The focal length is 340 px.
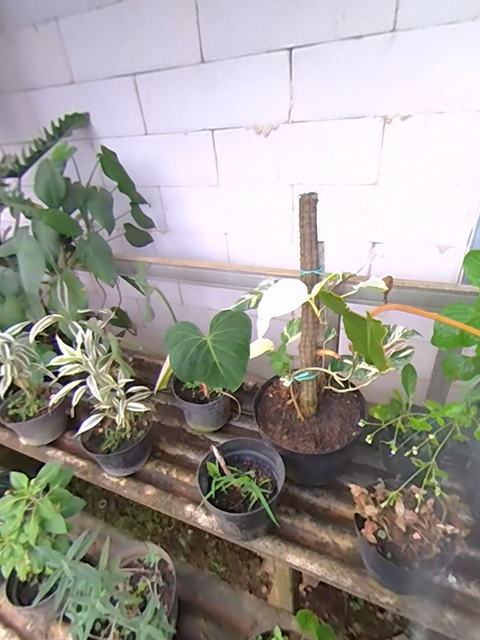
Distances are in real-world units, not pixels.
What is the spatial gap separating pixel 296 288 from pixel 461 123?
853mm

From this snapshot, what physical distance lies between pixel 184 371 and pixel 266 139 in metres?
0.923

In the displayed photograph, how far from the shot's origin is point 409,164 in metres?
1.138

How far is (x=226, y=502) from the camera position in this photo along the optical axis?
75.2cm

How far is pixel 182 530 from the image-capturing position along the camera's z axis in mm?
1621

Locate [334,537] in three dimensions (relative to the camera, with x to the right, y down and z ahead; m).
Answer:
(0.210, 0.486, 0.768)

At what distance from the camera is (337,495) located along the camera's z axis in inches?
33.25

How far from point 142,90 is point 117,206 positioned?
0.442 m

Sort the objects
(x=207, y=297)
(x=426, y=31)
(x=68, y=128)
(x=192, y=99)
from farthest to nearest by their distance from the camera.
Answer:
(x=207, y=297) → (x=68, y=128) → (x=192, y=99) → (x=426, y=31)

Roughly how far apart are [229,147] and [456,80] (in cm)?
73.4

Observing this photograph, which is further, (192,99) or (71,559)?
(192,99)

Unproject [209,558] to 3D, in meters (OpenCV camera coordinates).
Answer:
(-0.129, 1.017, 1.469)

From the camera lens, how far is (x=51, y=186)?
44.60 inches

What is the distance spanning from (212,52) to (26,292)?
1.012 m

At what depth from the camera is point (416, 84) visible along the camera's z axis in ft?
3.349

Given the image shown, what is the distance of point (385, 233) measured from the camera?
49.85 inches

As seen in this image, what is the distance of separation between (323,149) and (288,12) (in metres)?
0.403

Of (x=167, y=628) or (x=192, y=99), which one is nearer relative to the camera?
(x=167, y=628)

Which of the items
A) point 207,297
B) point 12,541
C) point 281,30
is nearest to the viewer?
point 12,541

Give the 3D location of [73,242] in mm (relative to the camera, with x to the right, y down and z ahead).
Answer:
(-680, -318, 1407)

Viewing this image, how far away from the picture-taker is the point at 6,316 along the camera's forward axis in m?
1.034

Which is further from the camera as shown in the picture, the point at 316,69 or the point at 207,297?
the point at 207,297

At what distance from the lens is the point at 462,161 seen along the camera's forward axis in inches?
42.47
